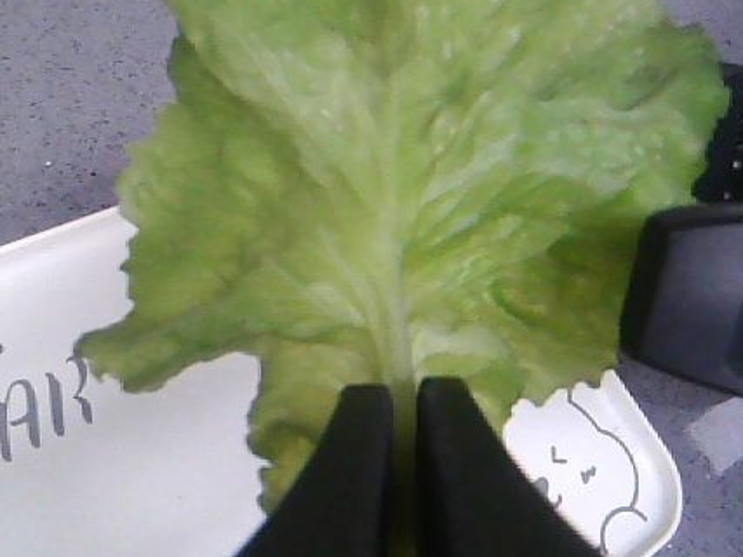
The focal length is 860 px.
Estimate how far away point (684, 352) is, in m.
0.137
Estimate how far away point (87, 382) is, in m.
0.374
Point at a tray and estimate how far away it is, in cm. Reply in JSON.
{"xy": [47, 510], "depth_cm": 34.6}
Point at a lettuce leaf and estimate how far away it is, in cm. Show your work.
Location: (423, 136)
Edges: (136, 145), (608, 364)
Size in pixels = sqrt((608 - 136)**2 + (364 - 145)**2) = 520 px
Actual size ~ 9.3 cm
Distance = focal length * actual size / size in pixels = 860 * 9.3 / 520 = 15.4 cm
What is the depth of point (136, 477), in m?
0.363
